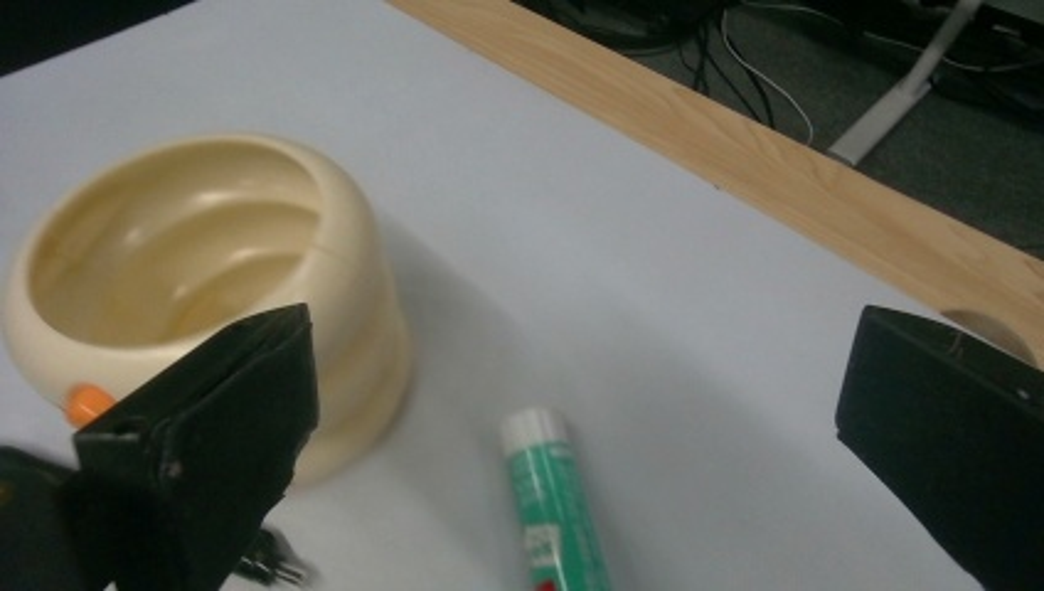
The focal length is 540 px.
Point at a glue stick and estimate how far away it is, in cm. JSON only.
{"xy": [552, 503], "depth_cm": 18.2}
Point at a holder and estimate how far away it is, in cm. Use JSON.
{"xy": [203, 289], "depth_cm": 21.7}
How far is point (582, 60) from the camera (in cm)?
40.7
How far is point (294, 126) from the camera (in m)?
0.328
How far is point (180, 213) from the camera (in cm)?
19.1
